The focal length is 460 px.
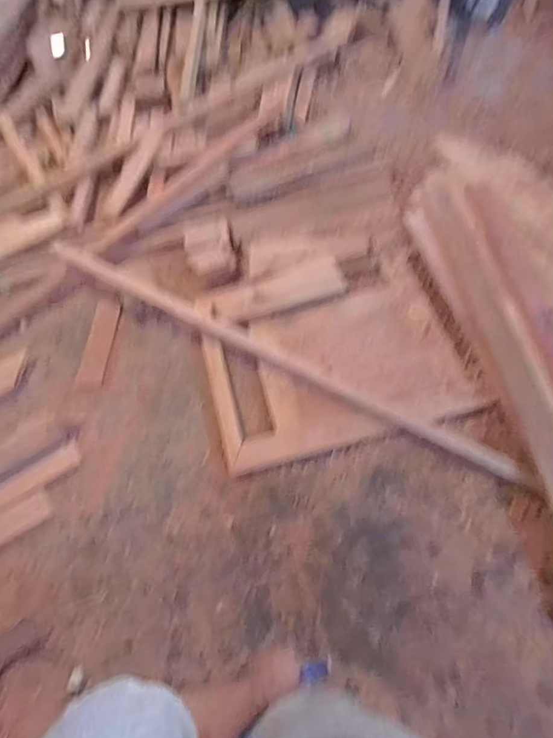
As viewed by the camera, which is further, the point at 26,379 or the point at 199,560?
the point at 26,379

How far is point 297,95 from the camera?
2.37m

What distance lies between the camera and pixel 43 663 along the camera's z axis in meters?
1.33

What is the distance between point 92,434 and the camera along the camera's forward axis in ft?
5.37

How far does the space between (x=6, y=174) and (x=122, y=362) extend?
1339mm

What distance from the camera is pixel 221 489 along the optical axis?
1.52m

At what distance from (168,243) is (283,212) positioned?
1.775 feet

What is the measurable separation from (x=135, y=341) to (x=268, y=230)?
2.506ft

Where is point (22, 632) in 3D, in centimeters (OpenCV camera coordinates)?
(-75.4, 78.0, 137.2)

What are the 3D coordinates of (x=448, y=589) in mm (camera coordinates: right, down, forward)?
(504, 644, 1360)

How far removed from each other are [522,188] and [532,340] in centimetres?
74.9

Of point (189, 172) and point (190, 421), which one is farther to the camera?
point (189, 172)

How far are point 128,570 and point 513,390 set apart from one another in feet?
4.54

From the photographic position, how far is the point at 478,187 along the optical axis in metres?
2.05

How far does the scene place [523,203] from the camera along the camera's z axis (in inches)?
75.10

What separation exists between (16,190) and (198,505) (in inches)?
73.60

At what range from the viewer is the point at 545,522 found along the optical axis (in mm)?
1373

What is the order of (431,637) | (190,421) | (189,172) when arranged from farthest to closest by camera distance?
(189,172) > (190,421) > (431,637)

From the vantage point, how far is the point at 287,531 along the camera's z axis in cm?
145.4

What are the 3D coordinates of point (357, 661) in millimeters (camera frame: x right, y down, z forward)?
(227, 813, 1297)

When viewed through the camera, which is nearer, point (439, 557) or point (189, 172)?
point (439, 557)

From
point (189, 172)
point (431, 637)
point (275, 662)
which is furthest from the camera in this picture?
point (189, 172)

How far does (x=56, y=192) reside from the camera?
7.457ft
